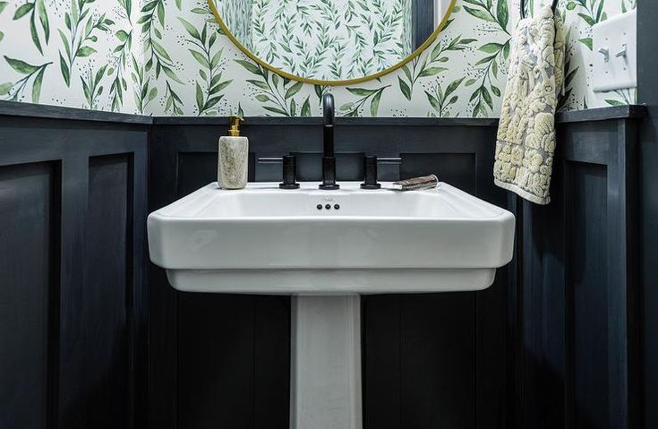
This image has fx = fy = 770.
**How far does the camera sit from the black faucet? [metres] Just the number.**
1.77

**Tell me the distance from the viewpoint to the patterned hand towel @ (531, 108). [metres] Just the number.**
1.64

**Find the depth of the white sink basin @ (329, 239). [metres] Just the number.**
1.33

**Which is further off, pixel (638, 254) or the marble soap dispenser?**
marble soap dispenser

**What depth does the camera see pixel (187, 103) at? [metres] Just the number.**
1.90

